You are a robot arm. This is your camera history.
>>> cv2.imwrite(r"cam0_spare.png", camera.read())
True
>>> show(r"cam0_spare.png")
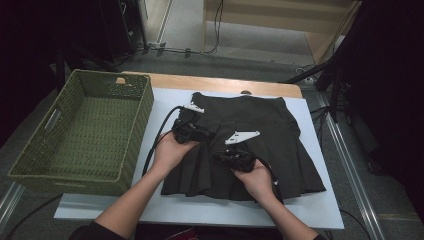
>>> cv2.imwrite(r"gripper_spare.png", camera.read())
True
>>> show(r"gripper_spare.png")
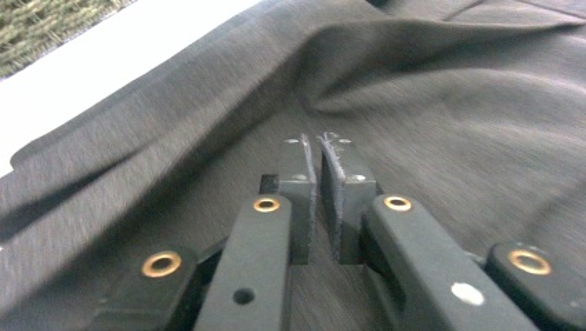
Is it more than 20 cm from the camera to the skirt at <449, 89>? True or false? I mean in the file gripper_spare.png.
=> false
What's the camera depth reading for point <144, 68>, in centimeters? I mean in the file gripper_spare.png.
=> around 21.7 cm
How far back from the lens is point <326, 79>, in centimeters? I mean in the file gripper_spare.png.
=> around 15.1 cm
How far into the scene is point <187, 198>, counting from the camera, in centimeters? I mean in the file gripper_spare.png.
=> around 13.4 cm
